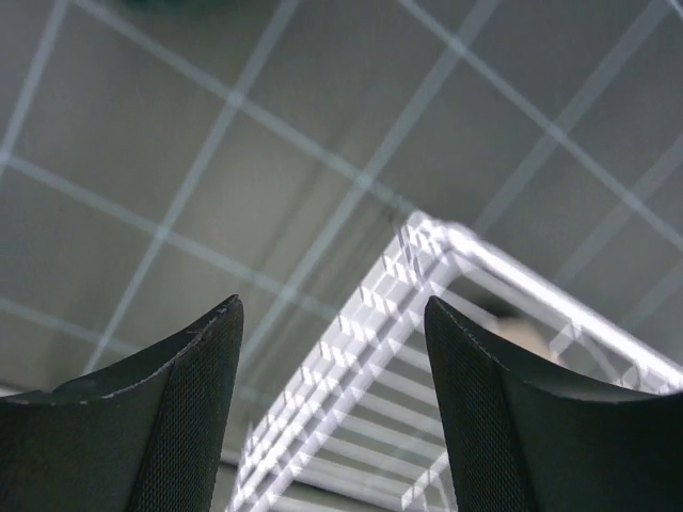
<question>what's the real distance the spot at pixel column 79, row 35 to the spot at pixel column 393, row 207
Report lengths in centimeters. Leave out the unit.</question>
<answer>22.4</answer>
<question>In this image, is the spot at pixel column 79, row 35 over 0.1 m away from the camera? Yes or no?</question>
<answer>Yes</answer>
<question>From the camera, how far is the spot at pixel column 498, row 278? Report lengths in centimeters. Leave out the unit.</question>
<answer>36.3</answer>
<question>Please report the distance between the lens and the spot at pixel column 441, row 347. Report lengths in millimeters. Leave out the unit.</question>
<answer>128</answer>
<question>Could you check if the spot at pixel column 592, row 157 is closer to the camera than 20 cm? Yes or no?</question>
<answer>No</answer>
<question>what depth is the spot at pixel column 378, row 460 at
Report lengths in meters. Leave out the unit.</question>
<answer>0.441</answer>
